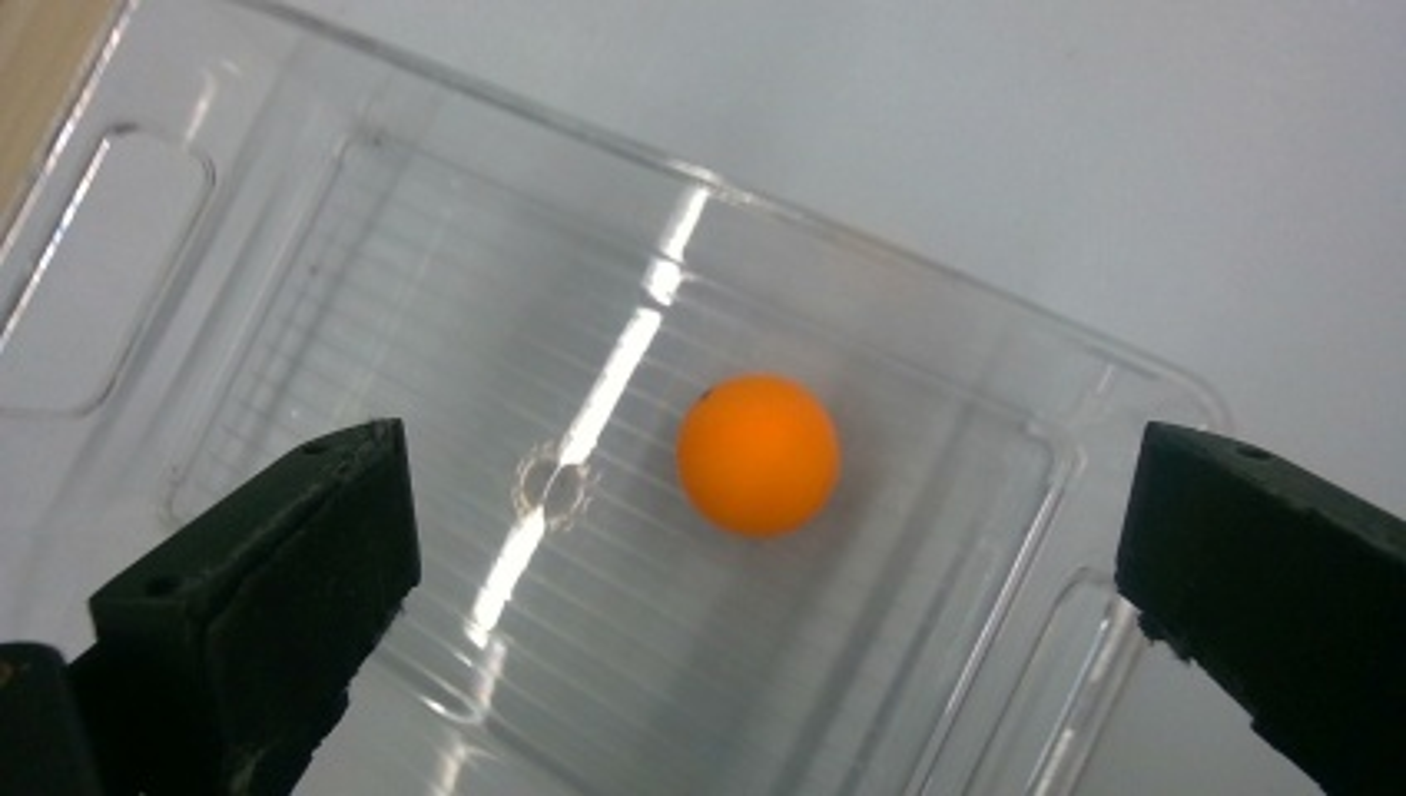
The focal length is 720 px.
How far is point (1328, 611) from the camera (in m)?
0.066
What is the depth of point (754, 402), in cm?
17.2
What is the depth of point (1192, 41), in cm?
19.9
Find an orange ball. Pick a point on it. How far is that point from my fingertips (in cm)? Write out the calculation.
Where the fingertips would meet: pixel (764, 446), depth ~ 11.4 cm
Orange ball: pixel (757, 439), depth ~ 16.9 cm
Forward = object depth - fingertip depth = 16.9 - 11.4 = 5.5 cm
Right of the fingertips ~ 0.3 cm
Down from the fingertips ~ 0.2 cm
Total distance = sqrt(forward**2 + right**2 + down**2) = sqrt(5.5**2 + 0.3**2 + 0.2**2) = 5.5 cm
